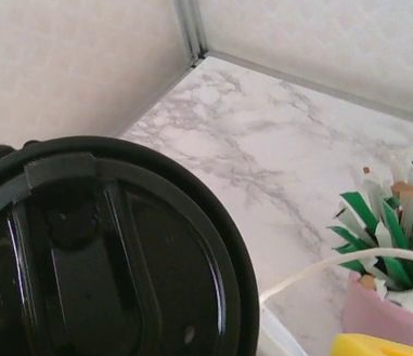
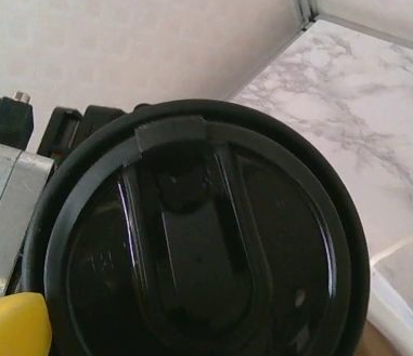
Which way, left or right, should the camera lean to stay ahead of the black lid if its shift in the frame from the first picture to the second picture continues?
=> right
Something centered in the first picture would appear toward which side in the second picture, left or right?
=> right
